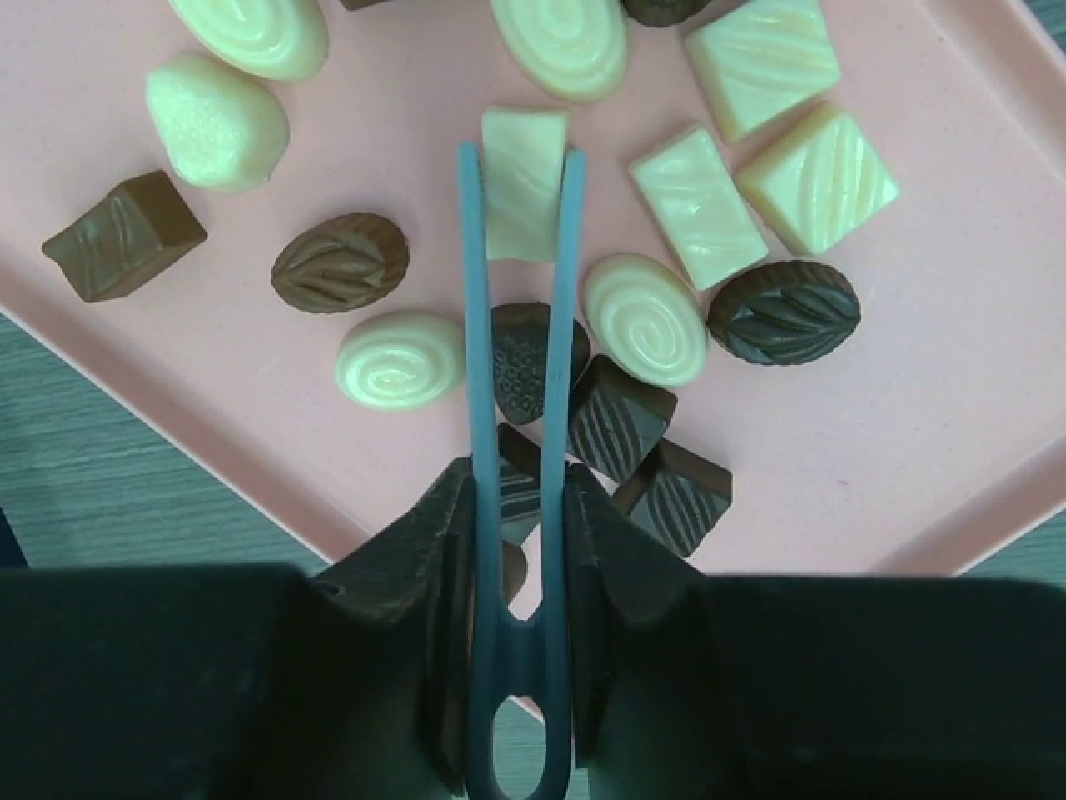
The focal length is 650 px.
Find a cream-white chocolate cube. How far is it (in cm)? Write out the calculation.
Position in the image: (690, 192)
Opposite edges: (665, 145), (735, 272)
Size in the image = √((735 − 665)² + (272 − 145)²) = 145 px
Actual size ≈ 3.3 cm
Depth = focal length × actual size ÷ size in the image = 650 × 3.3 ÷ 145 = 14.8 cm
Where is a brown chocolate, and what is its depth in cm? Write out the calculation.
Position in the image: (142, 225)
Opposite edges: (69, 280), (180, 198)
Size in the image = √((180 − 69)² + (280 − 198)²) = 138 px
Actual size ≈ 3.6 cm
Depth = focal length × actual size ÷ size in the image = 650 × 3.6 ÷ 138 = 17.0 cm
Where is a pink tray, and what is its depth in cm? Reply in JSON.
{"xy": [901, 454], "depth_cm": 18.1}
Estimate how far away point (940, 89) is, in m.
0.146
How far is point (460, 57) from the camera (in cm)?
15.5
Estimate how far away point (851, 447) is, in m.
0.182
